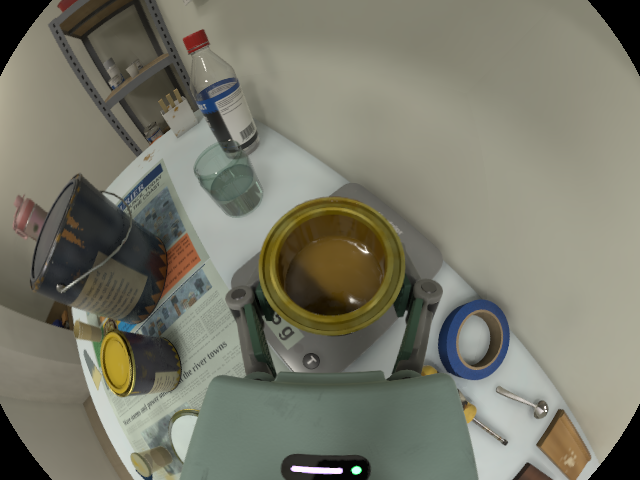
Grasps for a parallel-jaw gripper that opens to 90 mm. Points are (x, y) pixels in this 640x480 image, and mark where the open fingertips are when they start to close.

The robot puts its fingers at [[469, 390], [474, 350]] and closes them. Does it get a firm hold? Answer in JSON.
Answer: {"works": true}

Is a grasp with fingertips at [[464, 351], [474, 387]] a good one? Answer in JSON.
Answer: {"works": false, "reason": "slips"}

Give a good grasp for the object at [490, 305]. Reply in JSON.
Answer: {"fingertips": [[454, 394], [480, 345]]}

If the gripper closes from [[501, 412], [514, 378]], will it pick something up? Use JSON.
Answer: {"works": false, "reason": "slips"}

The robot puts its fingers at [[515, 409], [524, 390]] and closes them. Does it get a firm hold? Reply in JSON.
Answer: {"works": true}

